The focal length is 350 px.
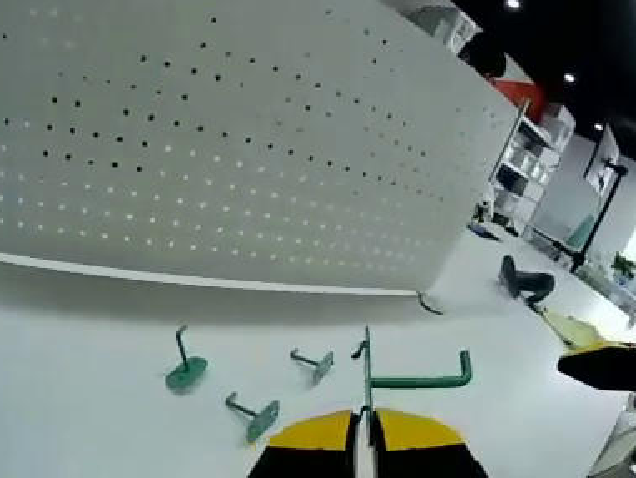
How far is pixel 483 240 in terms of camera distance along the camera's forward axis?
134.1cm

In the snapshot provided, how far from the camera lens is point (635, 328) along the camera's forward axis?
3.469ft

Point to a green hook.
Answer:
(412,382)

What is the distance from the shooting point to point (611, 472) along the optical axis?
57.3 cm

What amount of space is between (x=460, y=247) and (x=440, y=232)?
578 millimetres

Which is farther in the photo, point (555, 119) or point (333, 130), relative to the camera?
point (555, 119)

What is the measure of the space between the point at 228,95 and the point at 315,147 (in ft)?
0.377

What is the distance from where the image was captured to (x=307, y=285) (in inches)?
19.27

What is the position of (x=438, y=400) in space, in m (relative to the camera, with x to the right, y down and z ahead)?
(0.135, 0.186, 0.356)

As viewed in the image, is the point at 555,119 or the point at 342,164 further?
the point at 555,119

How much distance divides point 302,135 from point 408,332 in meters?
0.307

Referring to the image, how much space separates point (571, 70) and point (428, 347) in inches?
183.84

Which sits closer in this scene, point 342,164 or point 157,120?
point 157,120

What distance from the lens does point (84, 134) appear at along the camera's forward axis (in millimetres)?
269

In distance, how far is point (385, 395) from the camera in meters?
0.340

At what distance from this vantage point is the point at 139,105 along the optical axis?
282mm

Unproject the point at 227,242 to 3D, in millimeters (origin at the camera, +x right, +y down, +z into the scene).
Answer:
(-105, 4, 397)

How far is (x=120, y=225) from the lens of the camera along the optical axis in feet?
1.081
